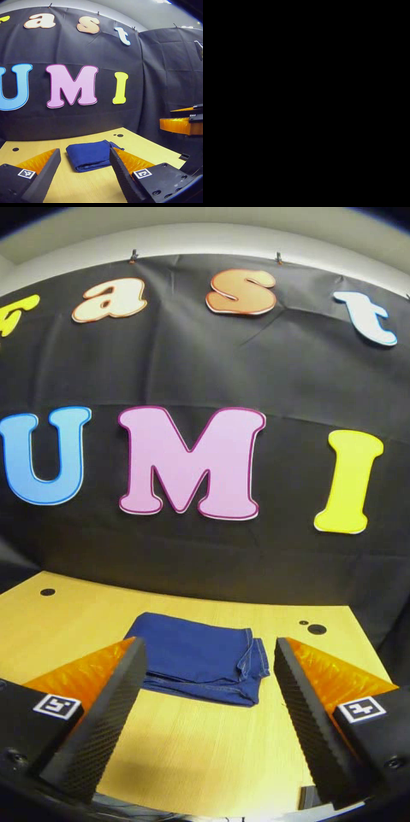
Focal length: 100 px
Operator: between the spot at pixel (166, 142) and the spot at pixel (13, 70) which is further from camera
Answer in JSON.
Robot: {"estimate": "spot at pixel (166, 142)"}
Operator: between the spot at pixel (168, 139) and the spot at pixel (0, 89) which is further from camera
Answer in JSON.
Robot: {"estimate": "spot at pixel (168, 139)"}
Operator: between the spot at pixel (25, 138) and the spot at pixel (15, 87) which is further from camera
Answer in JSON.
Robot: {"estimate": "spot at pixel (25, 138)"}
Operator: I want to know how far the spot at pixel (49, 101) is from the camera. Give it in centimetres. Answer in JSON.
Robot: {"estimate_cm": 43.8}
